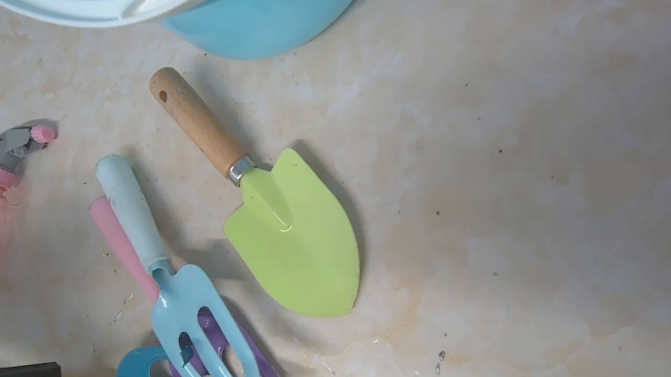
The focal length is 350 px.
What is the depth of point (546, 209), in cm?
16.2
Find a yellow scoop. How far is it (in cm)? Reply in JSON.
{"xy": [290, 234], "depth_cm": 21.4}
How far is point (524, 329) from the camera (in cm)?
16.4
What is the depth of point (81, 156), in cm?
32.0
